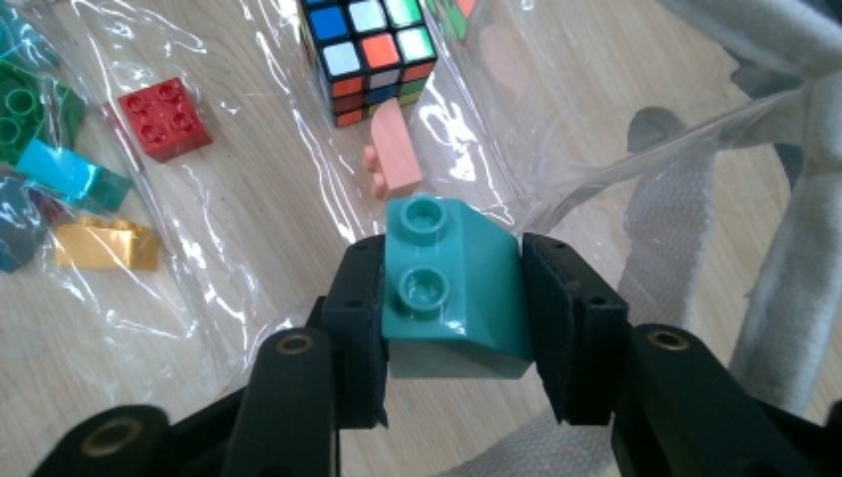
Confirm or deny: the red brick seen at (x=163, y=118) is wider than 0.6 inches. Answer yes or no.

yes

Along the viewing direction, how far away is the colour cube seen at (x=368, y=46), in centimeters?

20.4 centimeters

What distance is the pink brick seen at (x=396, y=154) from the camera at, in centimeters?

22.8 centimeters

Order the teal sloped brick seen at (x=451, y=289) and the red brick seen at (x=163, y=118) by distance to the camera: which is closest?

the teal sloped brick

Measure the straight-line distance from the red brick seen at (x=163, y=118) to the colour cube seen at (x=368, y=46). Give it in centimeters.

11.1 centimeters

